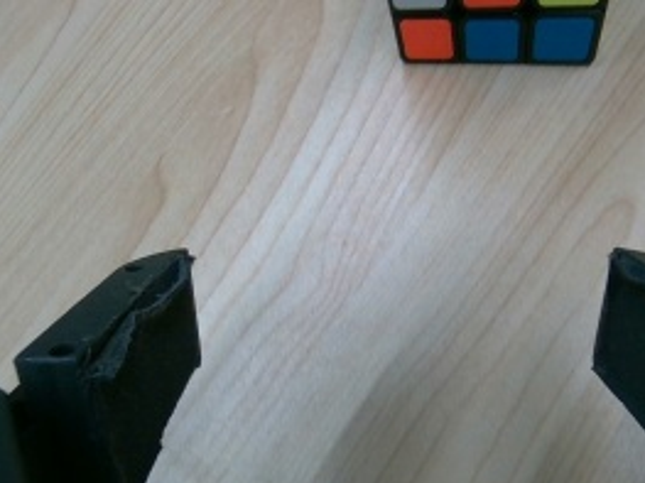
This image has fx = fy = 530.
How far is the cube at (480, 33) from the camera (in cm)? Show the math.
Physical size ≈ 5.6 cm
Edge pixels: (396, 33), (599, 33)
Apparent size = 599 - 396 = 203 px
Distance from the camera = focal length * physical size / apparent size = 530 * 5.6 / 203 = 14.6 cm
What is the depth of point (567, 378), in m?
0.12
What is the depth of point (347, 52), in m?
0.17
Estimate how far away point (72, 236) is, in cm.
17.5
